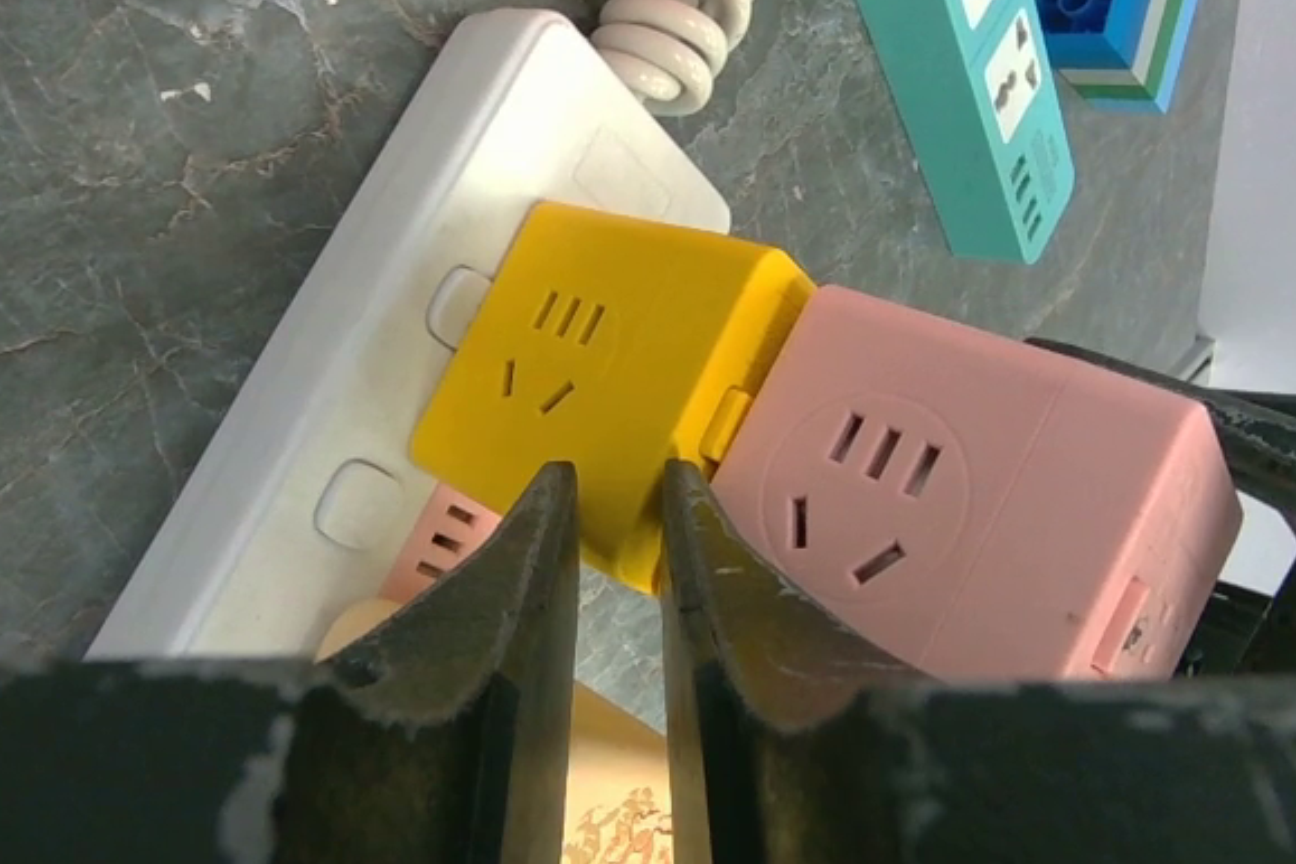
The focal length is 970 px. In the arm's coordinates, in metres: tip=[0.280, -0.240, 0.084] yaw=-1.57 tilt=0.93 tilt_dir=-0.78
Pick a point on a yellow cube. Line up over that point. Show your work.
Yellow cube: pixel (634, 323)
Going straight down, the gripper lands at: (480, 427)
Error right in the image ≈ 0.016 m
Error up in the image ≈ 0.020 m
Image right, in the arm's axes = (cos(yaw), sin(yaw)) = (cos(-1.57), sin(-1.57)) = (0.001, -1.000)
Image up, in the arm's axes = (-sin(yaw), cos(yaw)) = (1.000, 0.001)
Move = error right × image right + error up × image up = 0.016 × (0.001, -1.000) + 0.020 × (1.000, 0.001) = (0.020, -0.016) m
Goal = tip + move = (0.280, -0.240) + (0.020, -0.016) = (0.300, -0.256) m
Distance to move = √(0.020² + (-0.016)²) = 0.026 m
Lined up to begin with (within 0.02 m)? 0.026 ≥ 0.02, so no
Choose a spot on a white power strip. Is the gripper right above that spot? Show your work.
White power strip: pixel (522, 133)
Going straight down, the gripper lands at: (480, 427)
Error right in the image ≈ 0.024 m
Error up in the image ≈ 0.050 m
Image right, in the arm's axes = (cos(yaw), sin(yaw)) = (cos(-1.57), sin(-1.57)) = (0.001, -1.000)
Image up, in the arm's axes = (-sin(yaw), cos(yaw)) = (1.000, 0.001)
Move = error right × image right + error up × image up = 0.024 × (0.001, -1.000) + 0.050 × (1.000, 0.001) = (0.050, -0.024) m
Goal = tip + move = (0.280, -0.240) + (0.050, -0.024) = (0.330, -0.264) m
Distance to move = √(0.050² + (-0.024)²) = 0.055 m
Lined up (within 0.02 m)? 0.055 ≥ 0.02, so no
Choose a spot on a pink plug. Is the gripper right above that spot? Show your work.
Pink plug: pixel (977, 486)
Going straight down, the gripper lands at: (480, 427)
Error right in the image ≈ 0.023 m
Error up in the image ≈ 0.007 m, ignoring height (the point only appears below the landing spot because of the viewpoint)
Image right, in the arm's axes = (cos(yaw), sin(yaw)) = (cos(-1.57), sin(-1.57)) = (0.001, -1.000)
Image up, in the arm's axes = (-sin(yaw), cos(yaw)) = (1.000, 0.001)
Move = error right × image right + error up × image up = 0.023 × (0.001, -1.000) + 0.007 × (1.000, 0.001) = (0.007, -0.023) m
Goal = tip + move = (0.280, -0.240) + (0.007, -0.023) = (0.287, -0.263) m
Distance to move = √(0.007² + (-0.023)²) = 0.024 m
Lined up (within 0.02 m)? 0.024 ≥ 0.02, so no
